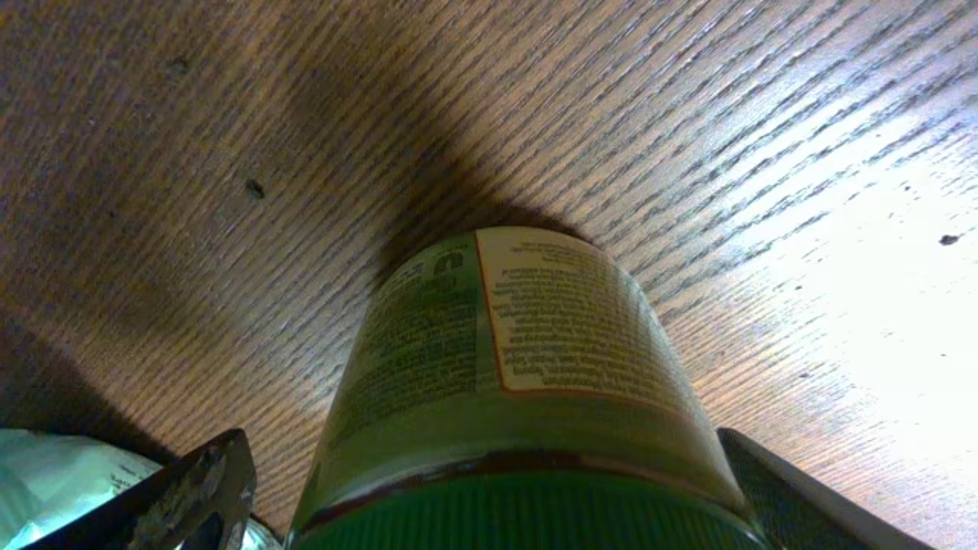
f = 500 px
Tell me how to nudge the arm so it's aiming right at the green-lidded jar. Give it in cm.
right by 0.5 centimetres / up by 3.2 centimetres

